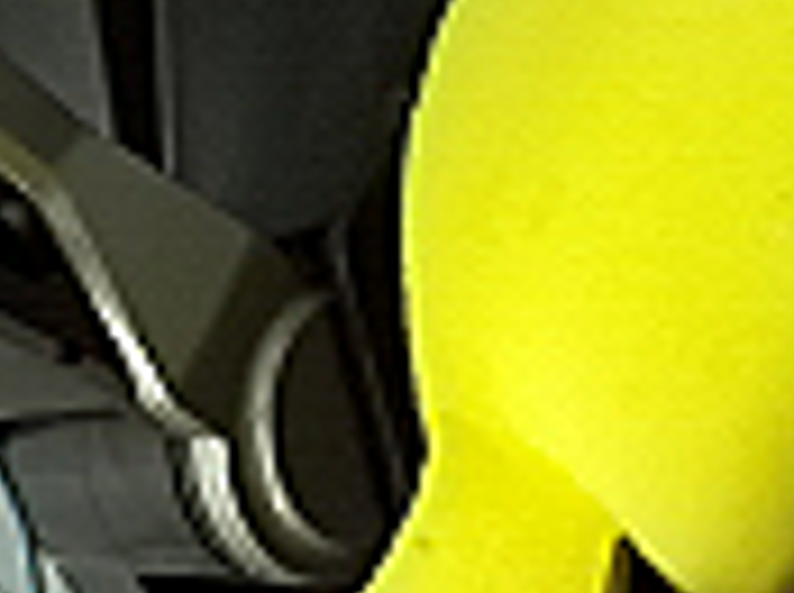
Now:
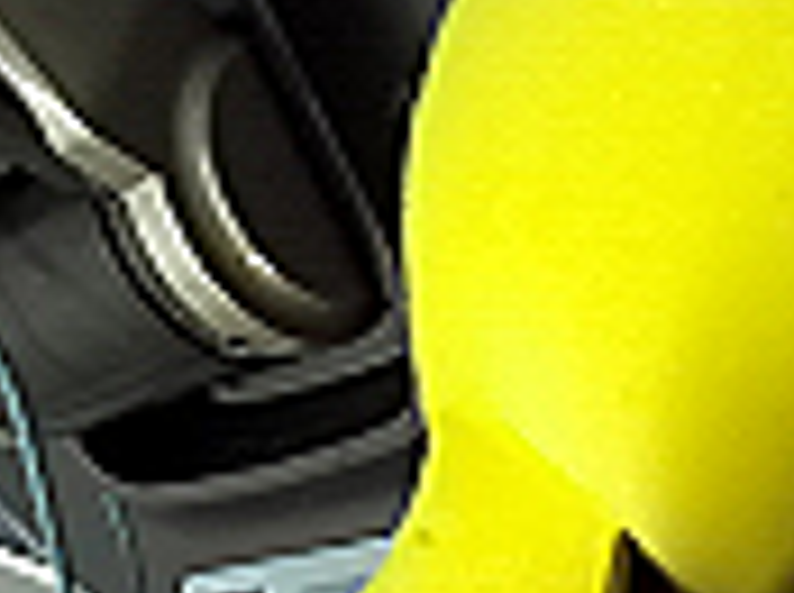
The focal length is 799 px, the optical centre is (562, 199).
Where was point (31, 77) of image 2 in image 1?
[137, 350]
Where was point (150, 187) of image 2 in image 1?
[215, 448]
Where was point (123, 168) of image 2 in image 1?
[193, 428]
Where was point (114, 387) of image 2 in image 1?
[158, 565]
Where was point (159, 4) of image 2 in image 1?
[259, 265]
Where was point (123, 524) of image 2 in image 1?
out of view
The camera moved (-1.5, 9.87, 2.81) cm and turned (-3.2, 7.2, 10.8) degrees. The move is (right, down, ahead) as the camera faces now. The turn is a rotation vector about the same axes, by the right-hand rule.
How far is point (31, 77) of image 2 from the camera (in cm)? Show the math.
In image 1: (137, 350)
Lens distortion: small
Corrected for the turn = (137, 350) rotated by (3.2, -7.2, -10.8) degrees = (40, 406)
Disparity in y = 406 - 77 = 329 px
Pixels from centre = 406 - 199 = 207 px
Depth = (focal length * move down - pixels from centre * move ahead) / disparity = (799 * 9.87 - 207 * 2.81) / 329 = (7886.13 - 581.67) / 329 = 7304.46 / 329 = 22.2 cm
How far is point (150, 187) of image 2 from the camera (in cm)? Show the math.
In image 1: (215, 448)
Lens distortion: small
Corrected for the turn = (215, 448) rotated by (3.2, -7.2, -10.8) degrees = (149, 486)
Disparity in y = 486 - 187 = 299 px
Pixels from centre = 486 - 199 = 287 px
Depth = (focal length * move down - pixels from centre * move ahead) / disparity = (799 * 9.87 - 287 * 2.81) / 299 = (7886.13 - 806.47) / 299 = 7079.66 / 299 = 23.7 cm
